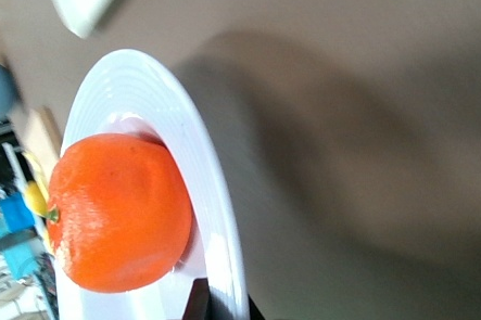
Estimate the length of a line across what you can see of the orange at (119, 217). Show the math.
Physical span ≈ 6.5 cm
Edges: (119, 133), (119, 291)
Span in pixels = 291 − 133 = 158 px
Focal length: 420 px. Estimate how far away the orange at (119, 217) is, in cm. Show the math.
Depth = focal length × physical span ÷ span in pixels = 420 × 6.5 ÷ 158 = 17.3 cm
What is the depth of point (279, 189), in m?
0.21
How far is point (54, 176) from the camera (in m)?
0.17
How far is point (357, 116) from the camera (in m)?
0.16
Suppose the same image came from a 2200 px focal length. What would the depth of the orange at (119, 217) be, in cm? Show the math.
Depth = focal length × physical span ÷ span in pixels = 2200 × 6.5 ÷ 158 = 90.5 cm
